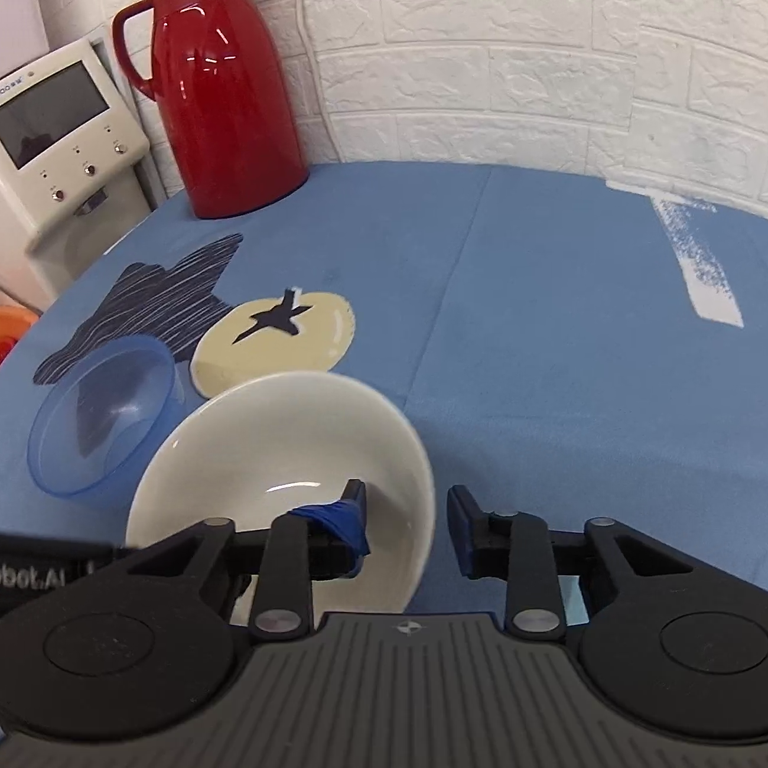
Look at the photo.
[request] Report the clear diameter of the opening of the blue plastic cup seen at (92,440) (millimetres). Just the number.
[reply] 98
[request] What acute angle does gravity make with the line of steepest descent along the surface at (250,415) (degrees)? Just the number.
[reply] 22
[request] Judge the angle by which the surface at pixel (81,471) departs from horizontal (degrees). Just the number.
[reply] 77
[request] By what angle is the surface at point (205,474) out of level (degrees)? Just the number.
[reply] 72
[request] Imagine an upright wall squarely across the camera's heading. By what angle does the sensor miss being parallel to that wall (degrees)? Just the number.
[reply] 48
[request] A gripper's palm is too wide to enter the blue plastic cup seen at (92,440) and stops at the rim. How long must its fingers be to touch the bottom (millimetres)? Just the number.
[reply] 45
